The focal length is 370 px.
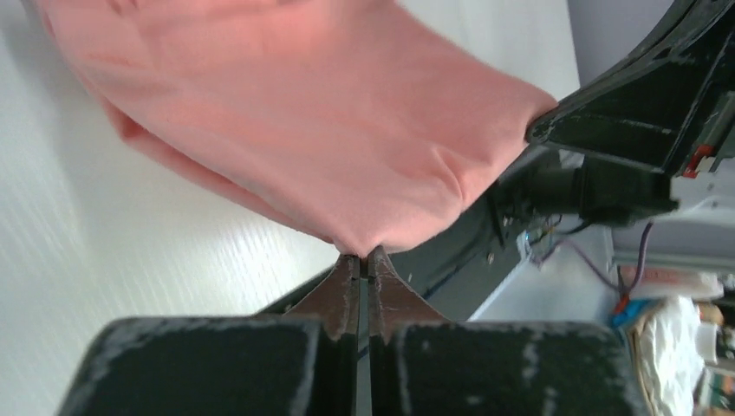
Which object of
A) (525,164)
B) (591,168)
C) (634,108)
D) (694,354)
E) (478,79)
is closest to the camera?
(634,108)

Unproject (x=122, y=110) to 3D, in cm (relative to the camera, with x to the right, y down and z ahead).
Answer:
(-11.5, -4.5, 17.1)

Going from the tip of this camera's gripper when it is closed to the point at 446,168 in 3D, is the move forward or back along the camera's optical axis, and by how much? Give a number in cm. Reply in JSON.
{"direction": "forward", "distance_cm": 6.4}

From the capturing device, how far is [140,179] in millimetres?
202

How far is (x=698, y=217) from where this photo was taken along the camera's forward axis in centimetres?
37.3

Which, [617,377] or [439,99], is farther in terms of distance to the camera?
[439,99]

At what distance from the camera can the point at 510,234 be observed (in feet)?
1.49

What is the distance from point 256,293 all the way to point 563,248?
1.596 ft

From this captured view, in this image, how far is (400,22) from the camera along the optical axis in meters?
0.28

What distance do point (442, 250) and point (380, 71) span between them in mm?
190

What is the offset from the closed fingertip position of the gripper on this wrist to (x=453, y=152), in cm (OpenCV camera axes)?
(5.2, -5.2, 7.6)

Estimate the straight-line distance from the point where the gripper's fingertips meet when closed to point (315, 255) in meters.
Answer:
0.13

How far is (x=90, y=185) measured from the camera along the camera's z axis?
0.19 metres

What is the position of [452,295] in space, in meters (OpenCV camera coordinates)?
(0.083, 0.089, 0.379)

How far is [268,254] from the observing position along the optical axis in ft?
0.82

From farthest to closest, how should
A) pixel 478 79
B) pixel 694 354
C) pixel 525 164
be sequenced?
pixel 694 354
pixel 525 164
pixel 478 79

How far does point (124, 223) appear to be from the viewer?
0.20 meters

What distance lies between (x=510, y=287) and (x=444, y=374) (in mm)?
464

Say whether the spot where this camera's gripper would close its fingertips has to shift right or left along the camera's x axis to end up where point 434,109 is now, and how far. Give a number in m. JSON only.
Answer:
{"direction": "right", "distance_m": 0.044}

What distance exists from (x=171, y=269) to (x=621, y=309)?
2.493 feet

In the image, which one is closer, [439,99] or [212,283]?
[212,283]

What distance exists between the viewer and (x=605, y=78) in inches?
8.94

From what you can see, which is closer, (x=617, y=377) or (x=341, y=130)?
(x=617, y=377)

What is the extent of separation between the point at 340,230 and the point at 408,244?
34 mm

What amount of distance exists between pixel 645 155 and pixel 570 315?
1.396 ft

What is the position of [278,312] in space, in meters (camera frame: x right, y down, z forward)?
(-0.064, 0.072, 0.259)

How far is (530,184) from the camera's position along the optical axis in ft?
1.57
